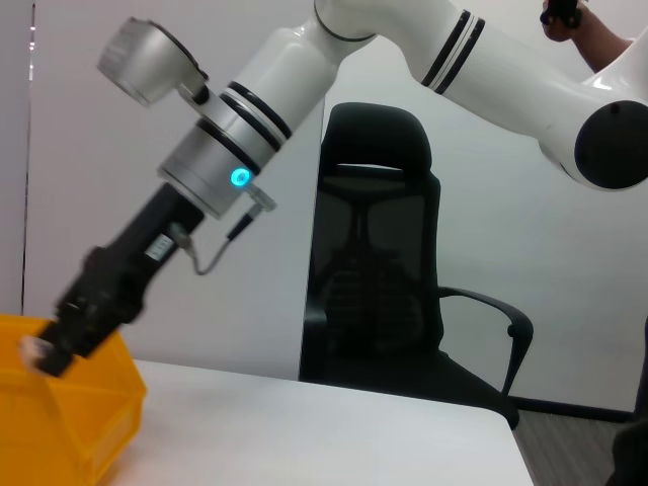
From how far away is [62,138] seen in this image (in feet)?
2.768

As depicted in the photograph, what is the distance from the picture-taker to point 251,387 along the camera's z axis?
2.597ft

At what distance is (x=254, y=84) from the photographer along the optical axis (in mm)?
534

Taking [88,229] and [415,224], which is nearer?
[88,229]

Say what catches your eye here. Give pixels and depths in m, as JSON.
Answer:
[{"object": "trash can", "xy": [61, 426], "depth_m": 0.461}, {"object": "black office chair", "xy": [375, 285], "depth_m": 1.889}]

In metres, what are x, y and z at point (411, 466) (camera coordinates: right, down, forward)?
(0.095, 0.221, 0.620)

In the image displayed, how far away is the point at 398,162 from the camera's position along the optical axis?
1.907 meters

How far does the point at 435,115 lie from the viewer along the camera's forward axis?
2524 mm

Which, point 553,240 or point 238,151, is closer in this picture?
point 238,151

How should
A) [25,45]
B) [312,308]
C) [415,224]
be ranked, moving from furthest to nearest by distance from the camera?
[415,224]
[312,308]
[25,45]

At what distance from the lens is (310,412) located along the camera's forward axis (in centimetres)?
72.7

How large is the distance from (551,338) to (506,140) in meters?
0.873

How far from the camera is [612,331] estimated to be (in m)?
2.643

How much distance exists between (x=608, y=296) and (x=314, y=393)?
7.226ft

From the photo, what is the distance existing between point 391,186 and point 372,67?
0.801 m

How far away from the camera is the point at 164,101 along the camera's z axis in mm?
824

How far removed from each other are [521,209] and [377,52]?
0.877 meters

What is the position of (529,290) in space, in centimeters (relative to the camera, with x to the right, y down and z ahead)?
(89.9, 19.1, 262.8)
